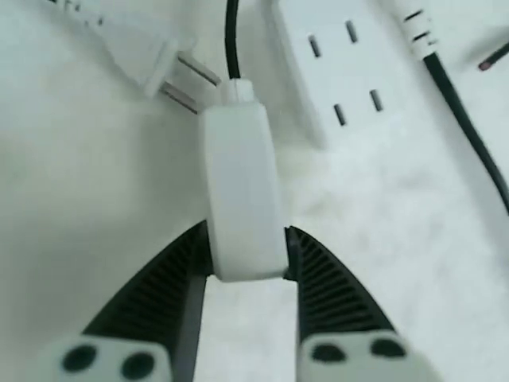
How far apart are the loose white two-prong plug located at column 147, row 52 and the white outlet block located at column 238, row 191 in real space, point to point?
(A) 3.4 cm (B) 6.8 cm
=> (B) 6.8 cm
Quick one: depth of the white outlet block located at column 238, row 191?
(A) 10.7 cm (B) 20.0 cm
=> (A) 10.7 cm
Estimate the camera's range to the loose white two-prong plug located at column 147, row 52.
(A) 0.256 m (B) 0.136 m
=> (B) 0.136 m
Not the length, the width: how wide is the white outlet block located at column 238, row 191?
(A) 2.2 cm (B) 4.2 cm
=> (A) 2.2 cm
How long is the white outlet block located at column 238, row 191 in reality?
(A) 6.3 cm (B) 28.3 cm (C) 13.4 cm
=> (A) 6.3 cm
